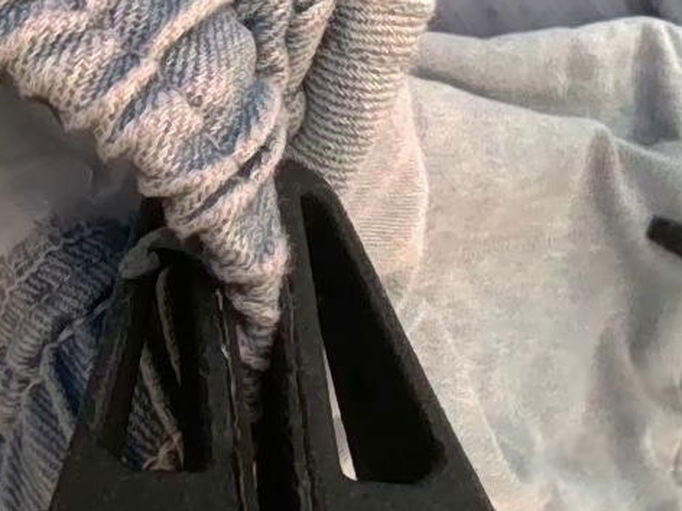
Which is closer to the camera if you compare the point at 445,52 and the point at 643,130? The point at 445,52
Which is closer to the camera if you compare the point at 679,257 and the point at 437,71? The point at 437,71
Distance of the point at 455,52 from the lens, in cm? 34.8 centimetres
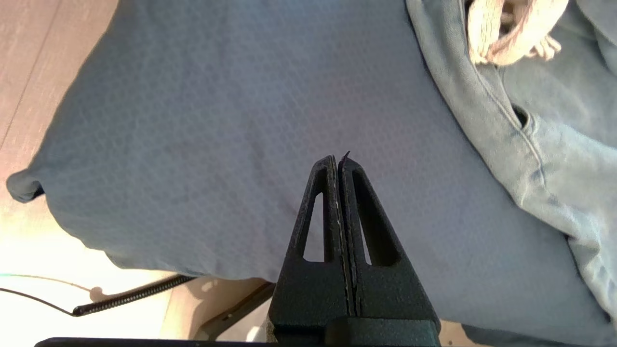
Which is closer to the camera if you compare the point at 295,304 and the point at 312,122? The point at 295,304
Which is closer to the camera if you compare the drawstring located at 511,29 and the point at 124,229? The point at 124,229
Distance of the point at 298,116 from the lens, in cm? 24.1 centimetres
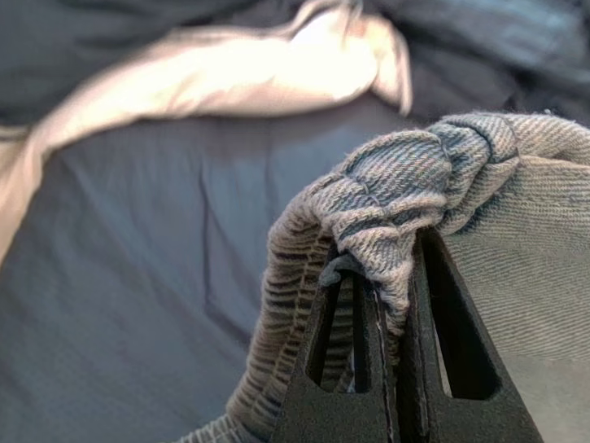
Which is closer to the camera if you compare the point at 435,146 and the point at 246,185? The point at 435,146
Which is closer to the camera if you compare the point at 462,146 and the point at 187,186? The point at 462,146
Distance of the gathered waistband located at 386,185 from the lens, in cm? 12.1 centimetres
